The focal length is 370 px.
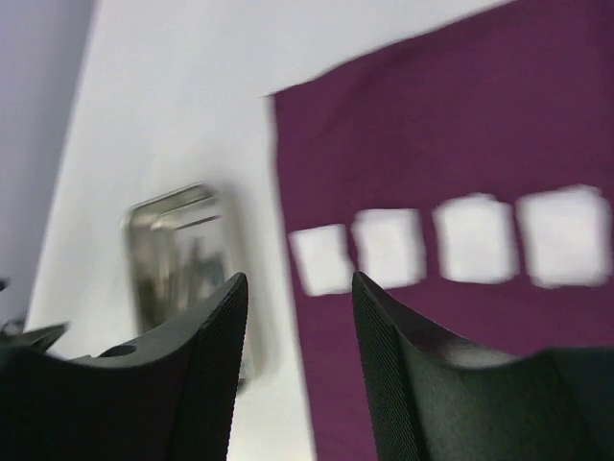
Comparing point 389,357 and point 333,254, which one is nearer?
point 389,357

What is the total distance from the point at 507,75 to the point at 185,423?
0.37 m

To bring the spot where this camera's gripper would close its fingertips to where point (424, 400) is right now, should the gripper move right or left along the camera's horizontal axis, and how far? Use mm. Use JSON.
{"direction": "right", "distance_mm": 22}

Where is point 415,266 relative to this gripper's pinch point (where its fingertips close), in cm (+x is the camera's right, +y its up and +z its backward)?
(10.8, -1.5, -20.1)

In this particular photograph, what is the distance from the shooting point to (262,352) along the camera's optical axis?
41.4cm

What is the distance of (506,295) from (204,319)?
12.01 inches

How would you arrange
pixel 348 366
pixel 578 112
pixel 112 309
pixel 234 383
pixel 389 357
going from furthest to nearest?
pixel 112 309
pixel 348 366
pixel 578 112
pixel 234 383
pixel 389 357

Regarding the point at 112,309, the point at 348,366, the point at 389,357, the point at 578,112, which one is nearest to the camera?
the point at 389,357

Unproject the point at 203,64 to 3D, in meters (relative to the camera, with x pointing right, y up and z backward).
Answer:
(-0.128, 0.212, -0.478)

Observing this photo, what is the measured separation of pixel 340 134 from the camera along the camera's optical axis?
39.1 centimetres

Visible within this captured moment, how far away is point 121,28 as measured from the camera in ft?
1.81

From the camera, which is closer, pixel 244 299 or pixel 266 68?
pixel 244 299

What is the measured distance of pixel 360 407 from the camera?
36.9cm

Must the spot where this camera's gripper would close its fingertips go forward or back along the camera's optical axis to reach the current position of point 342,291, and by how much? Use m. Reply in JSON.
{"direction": "forward", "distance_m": 0.233}

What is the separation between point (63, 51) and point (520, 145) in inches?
26.01

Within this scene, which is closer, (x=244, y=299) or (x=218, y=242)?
(x=244, y=299)

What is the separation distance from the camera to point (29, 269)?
64.8 cm

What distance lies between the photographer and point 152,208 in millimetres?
490

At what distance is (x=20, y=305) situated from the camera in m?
0.66

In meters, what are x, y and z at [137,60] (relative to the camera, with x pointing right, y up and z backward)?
(-0.239, 0.244, -0.533)

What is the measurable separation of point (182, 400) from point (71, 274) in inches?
24.28

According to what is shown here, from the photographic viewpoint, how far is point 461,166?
0.34m

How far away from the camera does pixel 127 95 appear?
53.9 centimetres

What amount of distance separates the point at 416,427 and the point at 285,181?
1.200 feet

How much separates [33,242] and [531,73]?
2.468 feet

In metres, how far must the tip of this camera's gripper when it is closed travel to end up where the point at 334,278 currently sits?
0.24

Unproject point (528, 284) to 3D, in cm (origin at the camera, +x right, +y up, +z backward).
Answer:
(19.2, -4.8, -31.3)
